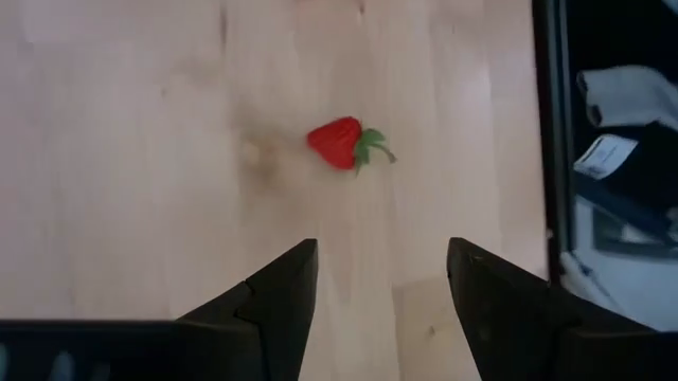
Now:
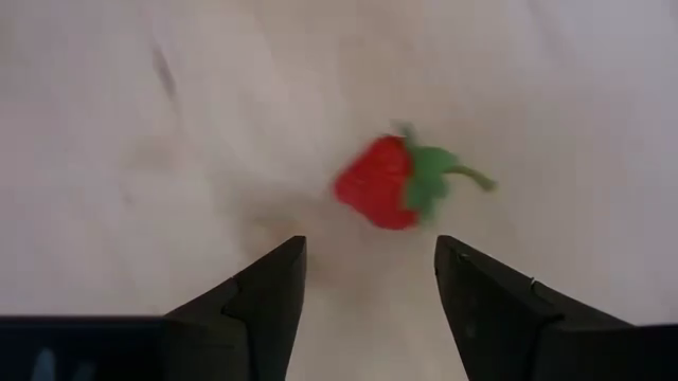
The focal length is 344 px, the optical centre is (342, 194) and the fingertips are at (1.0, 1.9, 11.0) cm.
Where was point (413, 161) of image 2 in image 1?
[361, 135]
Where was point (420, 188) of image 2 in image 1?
[361, 148]
